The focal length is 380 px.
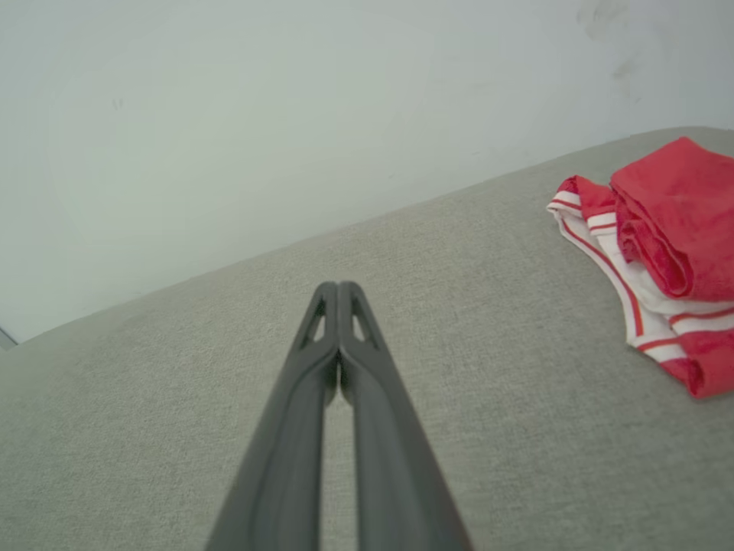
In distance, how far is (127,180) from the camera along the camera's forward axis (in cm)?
64.1

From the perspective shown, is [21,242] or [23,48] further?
[21,242]

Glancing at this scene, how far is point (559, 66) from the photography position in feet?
1.806

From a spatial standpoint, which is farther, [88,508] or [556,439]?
[88,508]

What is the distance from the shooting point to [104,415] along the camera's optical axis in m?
0.305

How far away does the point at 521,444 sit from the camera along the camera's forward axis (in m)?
0.189

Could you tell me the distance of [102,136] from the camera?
1.963ft

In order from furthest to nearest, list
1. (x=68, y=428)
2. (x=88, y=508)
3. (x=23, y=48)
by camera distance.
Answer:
(x=23, y=48), (x=68, y=428), (x=88, y=508)

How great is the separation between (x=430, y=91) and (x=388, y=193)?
0.562 ft

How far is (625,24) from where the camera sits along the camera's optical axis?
52.3 centimetres

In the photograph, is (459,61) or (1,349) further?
(1,349)

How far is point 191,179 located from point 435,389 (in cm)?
59.6

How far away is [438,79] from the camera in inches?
21.99

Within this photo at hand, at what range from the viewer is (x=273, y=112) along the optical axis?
1.908ft

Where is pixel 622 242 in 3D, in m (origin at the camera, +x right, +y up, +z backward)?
(0.156, 0.021, -0.238)

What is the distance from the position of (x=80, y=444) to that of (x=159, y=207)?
19.42 inches

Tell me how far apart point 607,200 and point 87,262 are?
897mm

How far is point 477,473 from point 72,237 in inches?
33.81

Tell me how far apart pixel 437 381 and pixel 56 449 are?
0.325 meters

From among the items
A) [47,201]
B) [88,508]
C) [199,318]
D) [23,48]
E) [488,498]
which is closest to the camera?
[488,498]

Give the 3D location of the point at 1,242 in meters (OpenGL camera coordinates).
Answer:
(-0.782, 0.071, -0.714)

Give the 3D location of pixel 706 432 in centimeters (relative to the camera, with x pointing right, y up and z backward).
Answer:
(14.9, -6.9, -17.0)

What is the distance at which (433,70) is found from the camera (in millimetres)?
553
